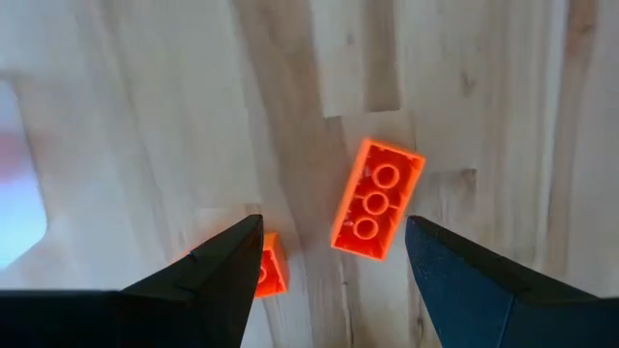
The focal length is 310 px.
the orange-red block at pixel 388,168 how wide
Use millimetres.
34 mm

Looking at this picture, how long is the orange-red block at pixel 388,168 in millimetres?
64 mm

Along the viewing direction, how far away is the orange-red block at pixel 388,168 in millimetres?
170 mm

